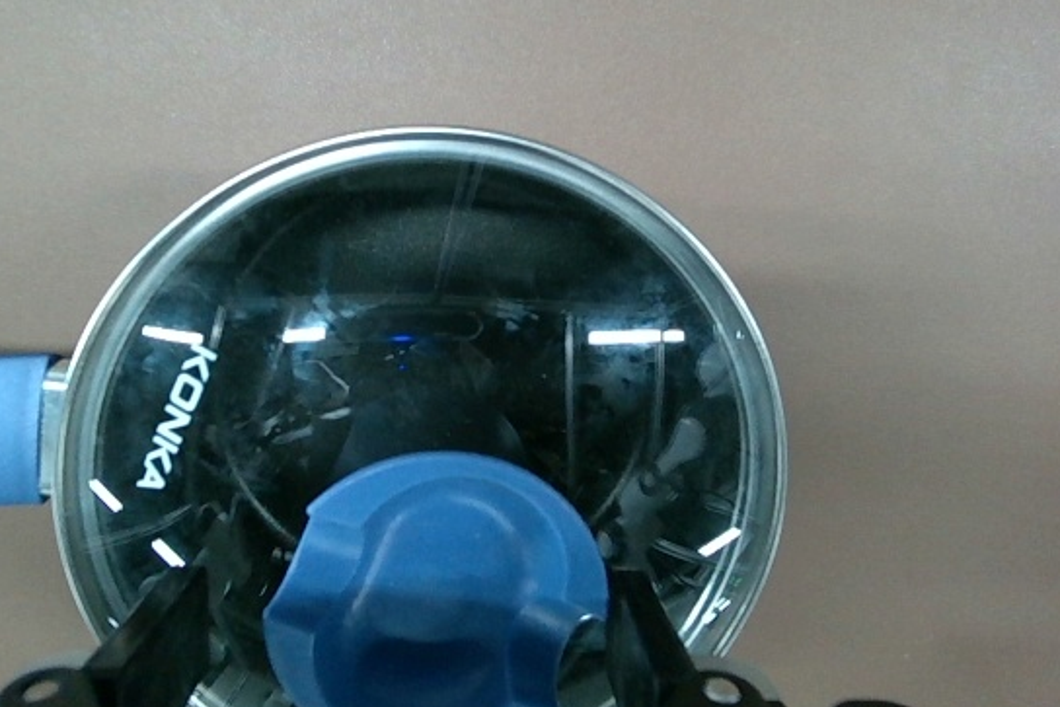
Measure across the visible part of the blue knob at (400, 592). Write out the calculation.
Actual size ≈ 5.0 cm
Opposite edges: (298, 547), (562, 664)
Apparent size = sqrt((562 - 298)^2 + (664 - 547)^2) = 289 px
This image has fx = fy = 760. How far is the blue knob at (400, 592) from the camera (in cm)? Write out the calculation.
Distance from the camera = focal length * actual size / apparent size = 760 * 5.0 / 289 = 13.1 cm
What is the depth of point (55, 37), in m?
0.237
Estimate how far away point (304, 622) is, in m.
0.129
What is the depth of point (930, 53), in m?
0.251
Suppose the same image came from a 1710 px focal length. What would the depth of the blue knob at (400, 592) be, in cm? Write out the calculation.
Distance from the camera = focal length * actual size / apparent size = 1710 * 5.0 / 289 = 29.6 cm
